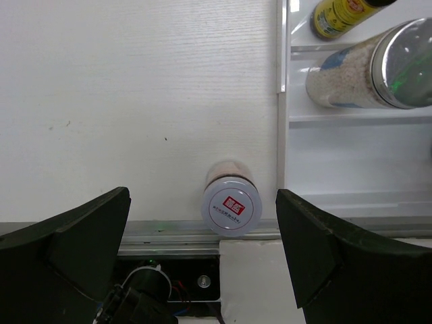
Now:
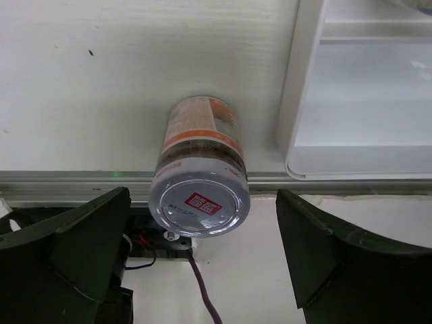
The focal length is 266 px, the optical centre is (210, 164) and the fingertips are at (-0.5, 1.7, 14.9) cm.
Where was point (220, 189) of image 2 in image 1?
[243, 194]
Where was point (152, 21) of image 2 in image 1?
[201, 121]
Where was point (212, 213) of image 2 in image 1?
[239, 213]
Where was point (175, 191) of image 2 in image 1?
[217, 196]
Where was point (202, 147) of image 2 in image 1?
[231, 174]
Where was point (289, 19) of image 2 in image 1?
[274, 117]
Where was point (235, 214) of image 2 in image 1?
[252, 215]
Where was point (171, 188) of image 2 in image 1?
[214, 194]
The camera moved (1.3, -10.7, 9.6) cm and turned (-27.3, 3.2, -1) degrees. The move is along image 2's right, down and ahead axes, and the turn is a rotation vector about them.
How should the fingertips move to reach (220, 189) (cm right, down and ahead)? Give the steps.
In image 1: (243, 194)
Lens distortion: small
Corrected for the turn = (243, 194) rotated by (27.3, -3.2, 1) degrees = (230, 63)
Disparity in y = 63 - 189 = -126 px
Pixels from centre = 63 - 164 = -101 px
Depth = (focal length × move down - pixels from centre × move ahead) / disparity = (266 × (-10.7) - (-101) × 9.6) / (-126) = (-2846.2 - (-969.6)) / (-126) = -1876.6 / (-126) = 14.9 cm
Right of the camera = (x - centre x) × depth / focal length = (220 - 210) × 14.9 / 266 = 0.6 cm
Down from the camera = (y - centre y) × depth / focal length = (189 - 164) × 14.9 / 266 = 1.4 cm
From the fingertips = (right, down, depth) - fingertips = (0.6, 1.4, 14.9) - (-0.5, 1.7, 14.9) = (1.1, -0.3, 0.0) cm
Between the fingers? yes
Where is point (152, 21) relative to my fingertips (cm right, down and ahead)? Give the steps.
In image 1: (201, 121)
Lens distortion: small
Corrected for the turn = (201, 121) rotated by (27.3, -3.2, 1) degrees = (184, -34)
Disparity in y = -34 - 21 = -55 px
Pixels from centre = -34 - 164 = -198 px
Depth = (focal length × move down - pixels from centre × move ahead) / disparity = (266 × (-10.7) - (-198) × 9.6) / (-55) = (-2846.2 - (-1900.8)) / (-55) = -945.4 / (-55) = 17.2 cm
Right of the camera = (x - centre x) × depth / focal length = (152 - 210) × 17.2 / 266 = -3.8 cm
Down from the camera = (y - centre y) × depth / focal length = (21 - 164) × 17.2 / 266 = -9.2 cm
From the fingertips = (right, down, depth) - fingertips = (-3.8, -9.2, 17.2) - (-0.5, 1.7, 14.9) = (-3.3, -10.9, 2.3) cm
Between the fingers? no
